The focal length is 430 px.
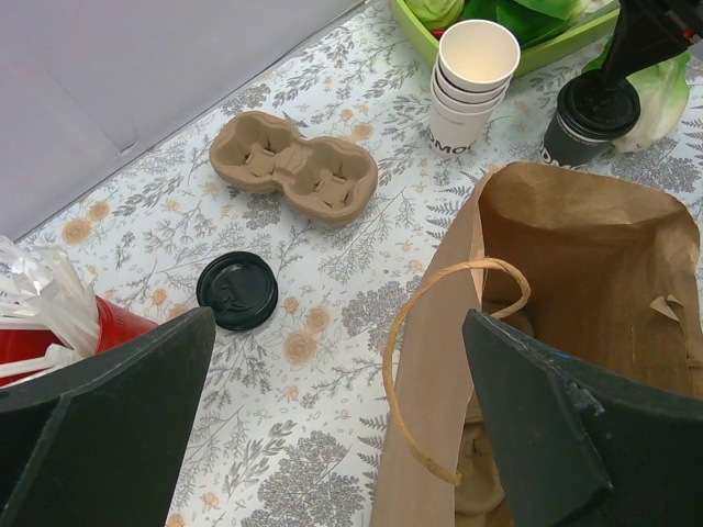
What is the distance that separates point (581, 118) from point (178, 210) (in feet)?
1.706

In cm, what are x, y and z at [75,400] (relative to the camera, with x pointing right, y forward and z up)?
(-4.6, 7.3, -2.3)

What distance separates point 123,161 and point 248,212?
0.216m

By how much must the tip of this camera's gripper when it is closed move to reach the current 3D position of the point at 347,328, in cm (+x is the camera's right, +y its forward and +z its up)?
(0.7, 38.2, -5.7)

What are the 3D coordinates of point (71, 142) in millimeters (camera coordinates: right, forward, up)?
(-359, 564, 166)

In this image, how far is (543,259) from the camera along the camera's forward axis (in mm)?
329

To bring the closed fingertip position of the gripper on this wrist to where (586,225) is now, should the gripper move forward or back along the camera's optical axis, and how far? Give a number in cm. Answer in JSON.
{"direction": "forward", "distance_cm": 12.7}

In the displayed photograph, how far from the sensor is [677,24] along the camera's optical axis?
0.401 meters

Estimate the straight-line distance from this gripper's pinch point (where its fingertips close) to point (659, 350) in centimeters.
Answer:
20.2

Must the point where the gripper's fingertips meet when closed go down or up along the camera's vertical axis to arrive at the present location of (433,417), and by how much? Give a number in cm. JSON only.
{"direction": "down", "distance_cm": 6.4}

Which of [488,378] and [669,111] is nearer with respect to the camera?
[488,378]

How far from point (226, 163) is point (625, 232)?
1.487 ft

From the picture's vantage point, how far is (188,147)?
0.629 meters

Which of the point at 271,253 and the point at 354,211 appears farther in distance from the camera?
the point at 271,253

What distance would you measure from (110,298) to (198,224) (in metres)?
0.148

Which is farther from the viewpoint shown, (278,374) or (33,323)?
(278,374)

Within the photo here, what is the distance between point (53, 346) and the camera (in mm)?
319

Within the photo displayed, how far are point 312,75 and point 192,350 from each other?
62.2 centimetres

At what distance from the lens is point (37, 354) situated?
393 mm

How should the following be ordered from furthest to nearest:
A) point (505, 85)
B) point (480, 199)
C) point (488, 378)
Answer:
1. point (505, 85)
2. point (480, 199)
3. point (488, 378)

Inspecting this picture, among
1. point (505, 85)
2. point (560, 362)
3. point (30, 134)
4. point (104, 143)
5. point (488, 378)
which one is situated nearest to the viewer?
point (560, 362)

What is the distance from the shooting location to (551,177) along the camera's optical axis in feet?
0.854

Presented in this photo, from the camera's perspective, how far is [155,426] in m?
0.104

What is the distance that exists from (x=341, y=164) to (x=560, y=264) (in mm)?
315

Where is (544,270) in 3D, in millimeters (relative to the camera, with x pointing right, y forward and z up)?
(163, 347, -3)

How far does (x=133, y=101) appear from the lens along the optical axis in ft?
1.906

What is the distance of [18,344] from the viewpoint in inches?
14.95
